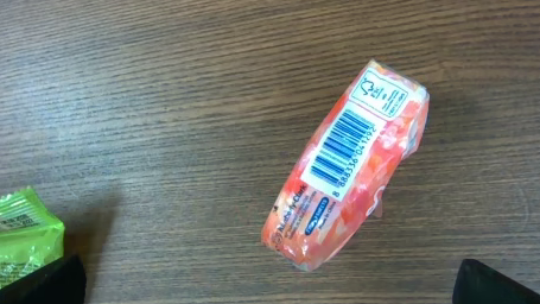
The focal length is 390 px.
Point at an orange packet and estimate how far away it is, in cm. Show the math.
Location: (350, 165)
Endpoints: (295, 264), (402, 76)
Size in pixels = sqrt((402 - 295)**2 + (264 - 76)**2) = 216 px
True size ~ 7.2 cm
Distance = focal length * true size / size in pixels = 390 * 7.2 / 216 = 13.0 cm
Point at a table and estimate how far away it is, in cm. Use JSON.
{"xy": [132, 65], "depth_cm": 20.4}
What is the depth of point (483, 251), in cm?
16.7
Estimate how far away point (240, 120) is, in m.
0.191
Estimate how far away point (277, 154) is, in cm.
18.7
